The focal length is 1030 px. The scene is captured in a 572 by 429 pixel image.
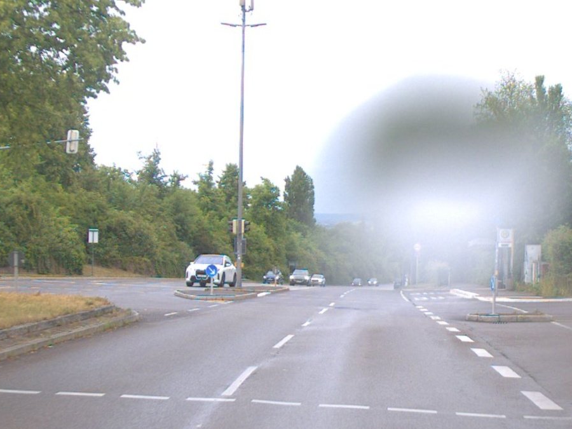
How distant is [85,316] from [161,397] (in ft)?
27.9

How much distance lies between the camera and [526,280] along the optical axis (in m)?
53.6

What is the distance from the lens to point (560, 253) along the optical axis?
42.9 m

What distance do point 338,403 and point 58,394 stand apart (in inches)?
121

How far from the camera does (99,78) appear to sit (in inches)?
783

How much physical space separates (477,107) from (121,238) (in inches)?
1093

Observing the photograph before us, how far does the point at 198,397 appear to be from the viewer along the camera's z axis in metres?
11.4

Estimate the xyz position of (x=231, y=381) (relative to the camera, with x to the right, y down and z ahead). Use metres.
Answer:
(-0.69, 2.01, 12.91)

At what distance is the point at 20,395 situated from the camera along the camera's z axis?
1139 cm

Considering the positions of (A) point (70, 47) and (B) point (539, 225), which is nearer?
(A) point (70, 47)

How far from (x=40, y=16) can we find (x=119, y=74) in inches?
69.9

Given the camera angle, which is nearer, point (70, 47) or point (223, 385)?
point (223, 385)

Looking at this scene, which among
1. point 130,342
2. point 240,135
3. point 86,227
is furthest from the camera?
point 86,227

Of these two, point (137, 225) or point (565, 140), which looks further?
point (137, 225)

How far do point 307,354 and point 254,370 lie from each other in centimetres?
267

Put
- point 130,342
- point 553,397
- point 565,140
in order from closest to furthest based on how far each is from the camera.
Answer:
point 553,397
point 130,342
point 565,140

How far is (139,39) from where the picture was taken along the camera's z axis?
2025 cm

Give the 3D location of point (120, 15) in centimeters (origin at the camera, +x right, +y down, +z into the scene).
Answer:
(-334, -383, 2111)

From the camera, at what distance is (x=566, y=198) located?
53730 mm

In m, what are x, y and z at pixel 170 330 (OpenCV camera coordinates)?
(-2.29, 2.20, 20.47)

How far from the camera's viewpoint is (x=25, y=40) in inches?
812

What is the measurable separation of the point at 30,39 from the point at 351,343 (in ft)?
25.7

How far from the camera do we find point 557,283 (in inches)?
1703
